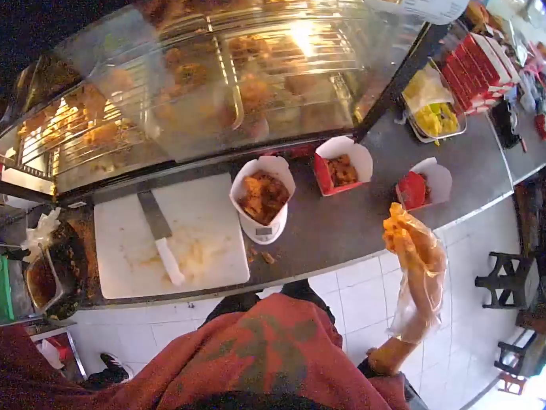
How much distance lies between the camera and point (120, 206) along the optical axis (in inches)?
23.73

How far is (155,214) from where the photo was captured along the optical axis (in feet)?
2.001

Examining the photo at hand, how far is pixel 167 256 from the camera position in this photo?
1.855 feet

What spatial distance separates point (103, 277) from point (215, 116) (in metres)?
0.555

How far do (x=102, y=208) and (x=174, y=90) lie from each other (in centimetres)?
42.2

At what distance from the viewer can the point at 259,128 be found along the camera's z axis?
0.543 meters

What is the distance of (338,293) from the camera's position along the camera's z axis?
4.345ft

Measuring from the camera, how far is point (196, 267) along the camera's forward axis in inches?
22.56

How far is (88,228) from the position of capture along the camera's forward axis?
0.584 meters

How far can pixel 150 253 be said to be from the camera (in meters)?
0.579

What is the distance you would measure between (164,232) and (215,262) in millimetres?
157

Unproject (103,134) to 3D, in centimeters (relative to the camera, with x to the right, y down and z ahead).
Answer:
(-37.7, -16.5, 43.4)

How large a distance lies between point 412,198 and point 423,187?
0.145 feet

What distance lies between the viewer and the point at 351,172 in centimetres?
57.7

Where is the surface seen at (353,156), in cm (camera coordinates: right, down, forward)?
(19.5, -11.4, 54.9)

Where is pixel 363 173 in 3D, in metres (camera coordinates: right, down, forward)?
(0.217, -0.074, 0.543)
